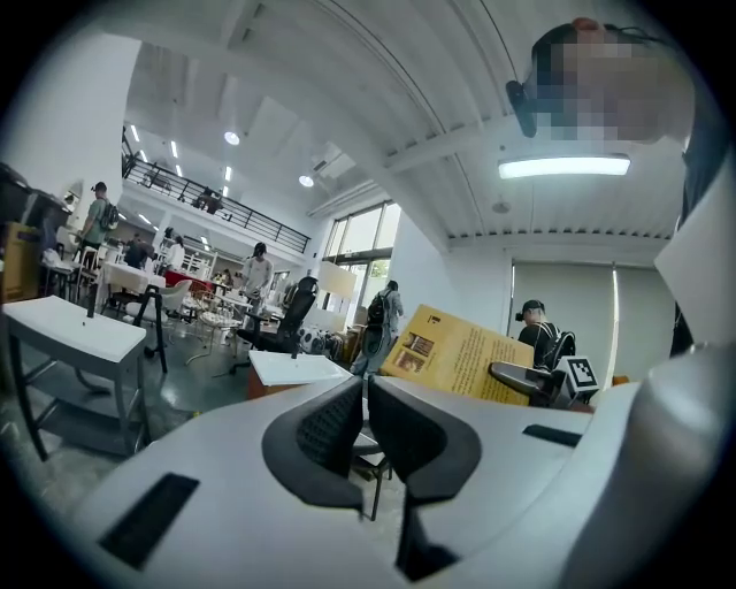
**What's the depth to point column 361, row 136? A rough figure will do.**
Roughly 1.4 m.

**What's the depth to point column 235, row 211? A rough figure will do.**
Roughly 5.0 m.

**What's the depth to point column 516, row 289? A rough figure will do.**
Roughly 2.3 m.

